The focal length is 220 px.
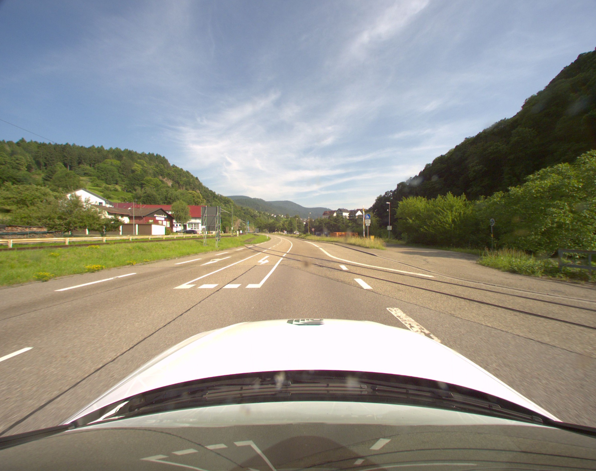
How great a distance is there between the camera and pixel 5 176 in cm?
7753

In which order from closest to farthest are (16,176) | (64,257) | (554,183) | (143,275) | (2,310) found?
(2,310)
(143,275)
(64,257)
(554,183)
(16,176)

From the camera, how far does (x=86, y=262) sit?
34.1 ft

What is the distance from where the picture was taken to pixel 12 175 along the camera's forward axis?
254ft

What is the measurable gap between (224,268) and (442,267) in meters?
9.52

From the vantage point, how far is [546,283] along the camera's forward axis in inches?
251

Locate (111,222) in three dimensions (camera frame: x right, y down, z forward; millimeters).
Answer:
(-30794, -1797, 36057)

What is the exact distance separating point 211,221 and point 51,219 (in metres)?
21.9

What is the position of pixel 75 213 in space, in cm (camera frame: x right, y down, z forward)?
(-3009, -273, 2964)

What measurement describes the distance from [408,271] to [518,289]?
10.6 feet

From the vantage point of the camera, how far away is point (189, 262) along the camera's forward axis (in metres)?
12.0

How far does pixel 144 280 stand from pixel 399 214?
97.9 feet

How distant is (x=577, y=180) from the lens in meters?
12.7

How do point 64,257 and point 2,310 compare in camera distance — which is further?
point 64,257

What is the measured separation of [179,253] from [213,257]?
2997 millimetres

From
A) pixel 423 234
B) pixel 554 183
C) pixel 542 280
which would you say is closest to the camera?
pixel 542 280

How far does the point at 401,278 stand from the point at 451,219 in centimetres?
2181

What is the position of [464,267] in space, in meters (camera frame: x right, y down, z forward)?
(6.95, 1.39, 9.54)

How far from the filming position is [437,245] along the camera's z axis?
2762cm

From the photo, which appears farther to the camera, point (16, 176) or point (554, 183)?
point (16, 176)

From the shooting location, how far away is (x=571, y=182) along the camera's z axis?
38.0ft

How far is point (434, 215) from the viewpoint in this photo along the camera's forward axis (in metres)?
27.4

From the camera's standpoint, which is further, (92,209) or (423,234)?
(92,209)
